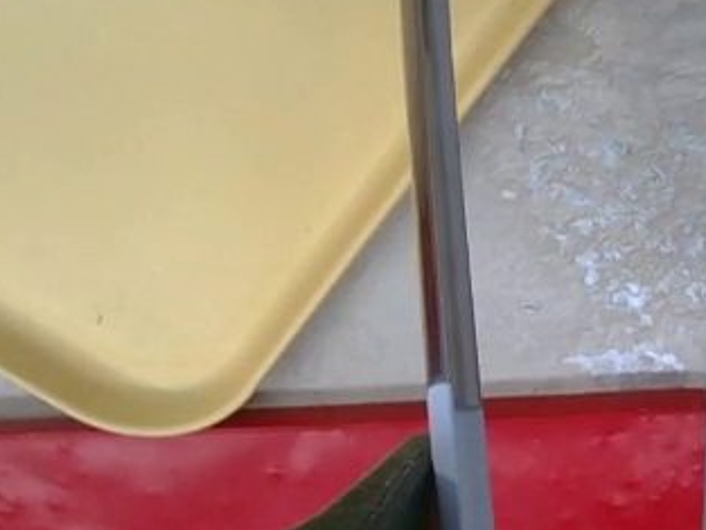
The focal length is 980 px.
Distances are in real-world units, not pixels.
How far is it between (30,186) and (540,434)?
0.14m

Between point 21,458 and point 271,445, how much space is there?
0.07m

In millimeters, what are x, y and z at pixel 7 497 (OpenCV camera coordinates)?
(-94, 66, 303)

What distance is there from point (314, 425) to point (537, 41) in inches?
4.62

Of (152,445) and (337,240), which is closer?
(337,240)

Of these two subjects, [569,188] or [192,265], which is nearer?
[569,188]

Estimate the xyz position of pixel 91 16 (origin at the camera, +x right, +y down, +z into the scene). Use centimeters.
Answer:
(-5.6, -5.5, 24.7)

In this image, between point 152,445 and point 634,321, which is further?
point 152,445

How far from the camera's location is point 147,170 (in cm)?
25.8

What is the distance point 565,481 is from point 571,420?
2.1 centimetres

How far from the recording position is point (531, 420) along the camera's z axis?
26.3 centimetres

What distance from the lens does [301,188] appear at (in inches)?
9.94

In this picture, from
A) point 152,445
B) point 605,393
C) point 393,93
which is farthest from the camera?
point 152,445

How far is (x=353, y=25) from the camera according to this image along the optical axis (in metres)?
0.24

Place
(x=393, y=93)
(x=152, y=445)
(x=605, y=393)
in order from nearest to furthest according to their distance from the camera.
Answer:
1. (x=393, y=93)
2. (x=605, y=393)
3. (x=152, y=445)

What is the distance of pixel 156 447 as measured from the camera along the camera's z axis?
0.29 metres

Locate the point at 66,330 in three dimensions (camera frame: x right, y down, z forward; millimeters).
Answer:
(-71, 18, 278)

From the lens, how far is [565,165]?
0.24 meters

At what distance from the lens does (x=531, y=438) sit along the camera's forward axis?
267 mm

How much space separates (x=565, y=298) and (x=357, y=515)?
0.15 m

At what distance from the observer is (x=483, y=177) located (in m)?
0.24

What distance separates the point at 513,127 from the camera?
0.786ft

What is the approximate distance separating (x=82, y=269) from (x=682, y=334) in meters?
0.15
